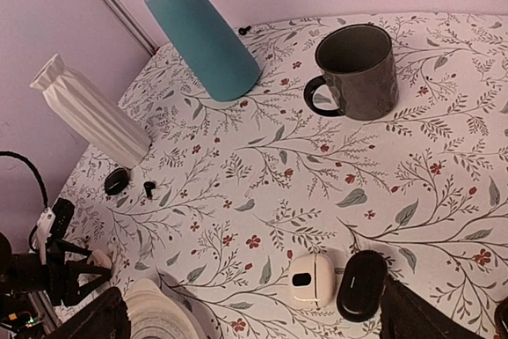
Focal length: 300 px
Input: If the camera panned right, would the black oval case at (360, 290)'s distance from the centre of the view grow?
Output: No
Input: If a hook dragged the black oval case at (360, 290) horizontally until it lined up with the picture's centre, would it move left or right?
Output: Left
